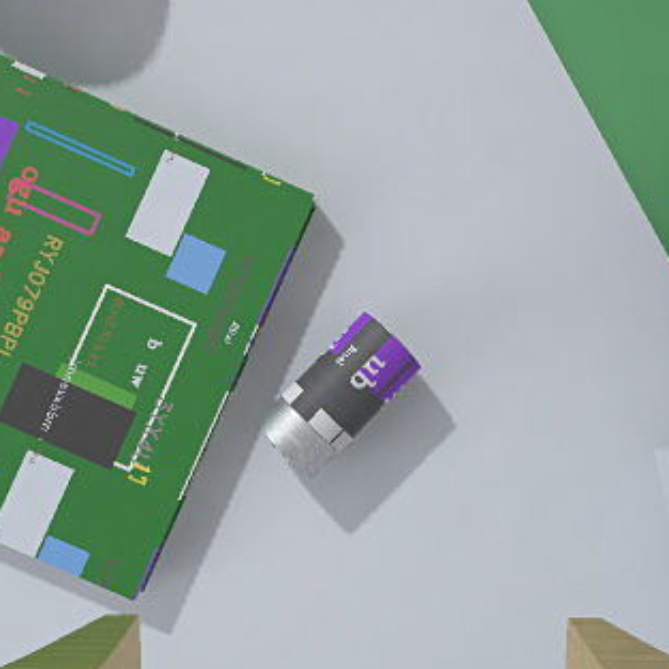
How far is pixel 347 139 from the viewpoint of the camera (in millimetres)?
307

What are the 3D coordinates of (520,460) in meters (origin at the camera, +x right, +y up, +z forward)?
(0.063, -0.043, 0.301)

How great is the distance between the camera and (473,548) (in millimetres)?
299

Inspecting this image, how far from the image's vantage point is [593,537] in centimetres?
29.9

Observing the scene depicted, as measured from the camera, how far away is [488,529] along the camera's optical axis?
29.9 centimetres

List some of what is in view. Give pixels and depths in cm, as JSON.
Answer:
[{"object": "book", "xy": [5, 285], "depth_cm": 29.0}, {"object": "battery", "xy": [338, 394], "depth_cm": 27.6}]

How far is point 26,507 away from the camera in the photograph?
28.6 cm

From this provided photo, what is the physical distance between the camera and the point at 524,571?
299 millimetres

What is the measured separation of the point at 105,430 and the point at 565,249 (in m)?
0.164

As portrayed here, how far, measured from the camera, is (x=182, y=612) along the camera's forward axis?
29.7 cm

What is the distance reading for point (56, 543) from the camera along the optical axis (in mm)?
285

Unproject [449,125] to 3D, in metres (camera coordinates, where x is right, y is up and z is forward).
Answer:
(0.039, 0.071, 0.308)
